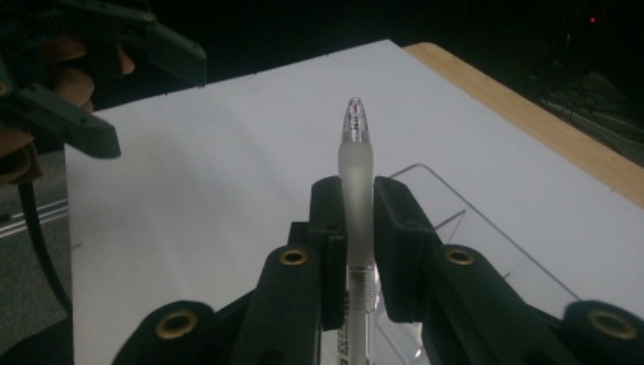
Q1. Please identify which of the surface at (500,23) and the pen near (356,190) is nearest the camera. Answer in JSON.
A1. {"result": "pen near (356,190)"}

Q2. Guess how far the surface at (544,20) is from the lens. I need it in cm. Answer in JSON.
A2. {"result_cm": 128.3}

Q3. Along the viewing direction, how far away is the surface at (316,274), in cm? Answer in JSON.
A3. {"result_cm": 6.2}

